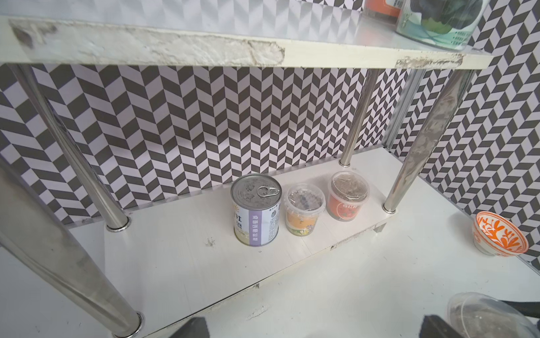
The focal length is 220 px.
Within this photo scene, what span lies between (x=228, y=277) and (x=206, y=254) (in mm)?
49

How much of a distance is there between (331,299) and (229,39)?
37.9 cm

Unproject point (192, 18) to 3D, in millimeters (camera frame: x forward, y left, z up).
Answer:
(153, 44, 83)

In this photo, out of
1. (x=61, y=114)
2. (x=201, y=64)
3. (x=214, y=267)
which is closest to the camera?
(x=201, y=64)

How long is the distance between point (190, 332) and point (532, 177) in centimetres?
77.0

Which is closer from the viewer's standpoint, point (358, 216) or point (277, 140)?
point (358, 216)

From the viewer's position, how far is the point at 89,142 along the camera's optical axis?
1.349 feet

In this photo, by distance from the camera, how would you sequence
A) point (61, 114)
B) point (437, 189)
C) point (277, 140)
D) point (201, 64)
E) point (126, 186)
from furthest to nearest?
point (437, 189) > point (277, 140) > point (126, 186) > point (61, 114) > point (201, 64)

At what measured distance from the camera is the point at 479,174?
55.7 cm

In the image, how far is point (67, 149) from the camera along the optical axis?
282 mm

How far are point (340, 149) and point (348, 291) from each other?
1.435 ft

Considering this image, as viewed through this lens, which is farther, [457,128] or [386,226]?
[457,128]

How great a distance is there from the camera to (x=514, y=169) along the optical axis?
485 millimetres

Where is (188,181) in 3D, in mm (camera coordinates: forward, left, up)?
(525, 174, -30)

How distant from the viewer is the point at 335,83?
56.6 centimetres

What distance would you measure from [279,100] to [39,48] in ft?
1.43

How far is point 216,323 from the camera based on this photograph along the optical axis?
330mm

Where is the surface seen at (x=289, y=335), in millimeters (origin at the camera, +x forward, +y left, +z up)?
(318, -29, -238)

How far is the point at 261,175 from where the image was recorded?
364 millimetres

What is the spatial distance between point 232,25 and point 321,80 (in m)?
0.43

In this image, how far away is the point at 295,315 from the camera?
1.113ft

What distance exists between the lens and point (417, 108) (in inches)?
27.52

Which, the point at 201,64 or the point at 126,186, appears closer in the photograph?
the point at 201,64
